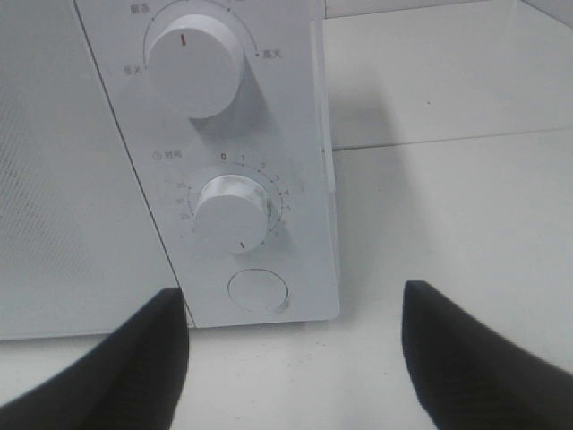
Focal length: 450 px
How far from the camera would you say the button at pixel (259, 292) is? (Unit: cm) Tell me briefly. -> 25.7 cm from the camera.
Can you tell if the spot at (316, 199) is more than 10 cm away from the camera? (Y/N) -> Y
From the button at pixel (259, 292), how far is the timer knob at pixel (231, 212)? (Unit: cm) Answer in a sentence. -> They're about 6.7 cm apart.
Camera distance of the timer knob at pixel (231, 212)? (Unit: cm) Answer in a sentence. -> I'd say 21.0 cm.
dist the spot at (235, 212) to the spot at (397, 359)? (Unit: cm) Tell me briefly. -> Roughly 11.5 cm.
Tell me which of the spot at (232, 310) and the spot at (133, 340) is more distant from the lens. Answer in a sentence. -> The spot at (232, 310), it's more distant.
